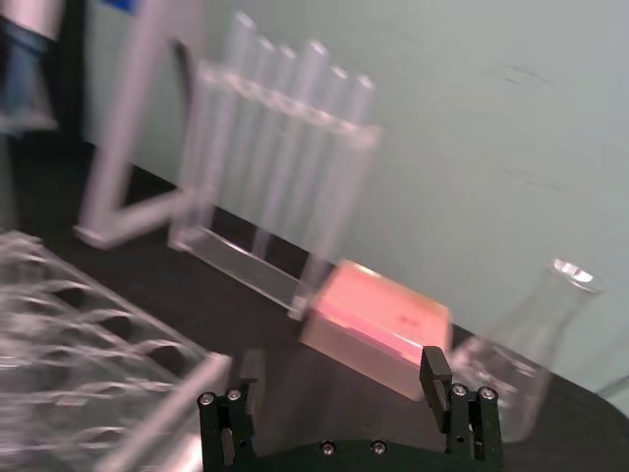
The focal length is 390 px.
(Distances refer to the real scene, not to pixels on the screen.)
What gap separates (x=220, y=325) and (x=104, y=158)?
0.185m

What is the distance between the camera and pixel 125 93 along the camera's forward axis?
33.1 centimetres

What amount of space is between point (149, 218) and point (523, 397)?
1.349 feet

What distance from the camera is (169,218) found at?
46.2 cm

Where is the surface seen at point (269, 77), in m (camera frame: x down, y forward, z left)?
(-0.137, 0.331, 0.038)

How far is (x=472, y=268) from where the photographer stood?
2.450 feet

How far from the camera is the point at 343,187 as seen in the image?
332 millimetres

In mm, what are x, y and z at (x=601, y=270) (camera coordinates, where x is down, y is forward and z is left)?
(59, 663, -498)

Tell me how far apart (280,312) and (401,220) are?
0.444m

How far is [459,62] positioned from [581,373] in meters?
0.635

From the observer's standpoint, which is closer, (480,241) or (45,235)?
(45,235)

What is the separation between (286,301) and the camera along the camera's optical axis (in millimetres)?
400

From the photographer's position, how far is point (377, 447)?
3.98 inches

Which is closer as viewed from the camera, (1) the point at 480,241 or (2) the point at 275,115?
(2) the point at 275,115

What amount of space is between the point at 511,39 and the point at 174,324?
2.010 feet

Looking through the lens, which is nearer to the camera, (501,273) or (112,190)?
(112,190)

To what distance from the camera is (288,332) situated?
36.6 centimetres

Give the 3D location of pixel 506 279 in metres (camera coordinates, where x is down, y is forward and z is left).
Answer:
(0.082, 0.732, -0.366)

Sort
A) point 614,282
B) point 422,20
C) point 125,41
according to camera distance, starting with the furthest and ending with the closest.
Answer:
point 125,41
point 614,282
point 422,20

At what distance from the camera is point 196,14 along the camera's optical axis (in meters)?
0.351

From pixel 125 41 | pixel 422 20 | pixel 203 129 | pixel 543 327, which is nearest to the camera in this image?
pixel 543 327

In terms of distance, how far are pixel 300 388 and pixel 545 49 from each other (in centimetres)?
59.3

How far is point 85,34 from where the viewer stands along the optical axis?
814 mm
